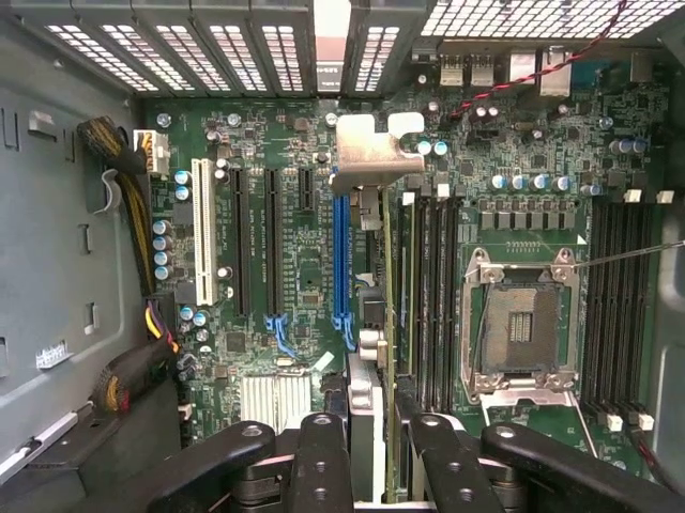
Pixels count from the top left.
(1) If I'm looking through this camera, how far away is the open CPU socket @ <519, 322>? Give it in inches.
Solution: 11 in
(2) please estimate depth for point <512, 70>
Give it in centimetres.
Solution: 23 cm
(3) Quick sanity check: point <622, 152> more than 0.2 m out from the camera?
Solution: yes
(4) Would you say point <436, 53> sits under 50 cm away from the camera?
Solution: yes
